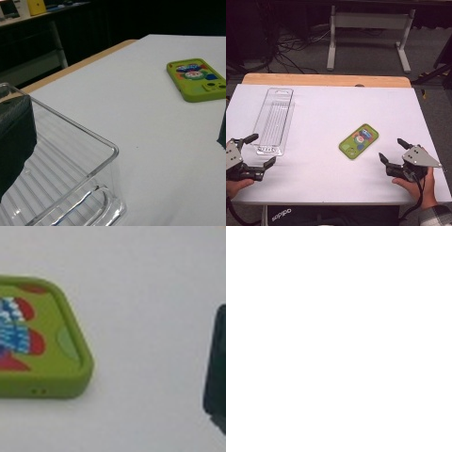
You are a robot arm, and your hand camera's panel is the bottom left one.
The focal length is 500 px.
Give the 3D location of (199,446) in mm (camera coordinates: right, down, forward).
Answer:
(35, 46, 238)

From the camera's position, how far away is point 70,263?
31.8cm

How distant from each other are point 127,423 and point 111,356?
0.042 m

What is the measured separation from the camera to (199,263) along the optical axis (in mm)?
374

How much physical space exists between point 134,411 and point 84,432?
31mm

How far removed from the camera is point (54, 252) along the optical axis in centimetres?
32.1

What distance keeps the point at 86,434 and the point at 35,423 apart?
0.87 inches

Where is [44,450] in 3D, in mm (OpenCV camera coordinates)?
(-27, 45, 203)

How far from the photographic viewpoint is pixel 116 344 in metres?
0.272

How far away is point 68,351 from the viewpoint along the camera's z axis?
0.770ft

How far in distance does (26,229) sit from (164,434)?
0.562ft

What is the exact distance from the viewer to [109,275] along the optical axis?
1.057 ft

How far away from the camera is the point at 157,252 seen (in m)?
0.369

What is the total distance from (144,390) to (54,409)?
0.050 meters

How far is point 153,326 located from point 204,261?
0.341 ft

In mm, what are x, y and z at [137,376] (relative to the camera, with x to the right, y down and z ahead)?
(10, 18, 258)

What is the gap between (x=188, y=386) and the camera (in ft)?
0.874

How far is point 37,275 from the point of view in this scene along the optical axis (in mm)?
295
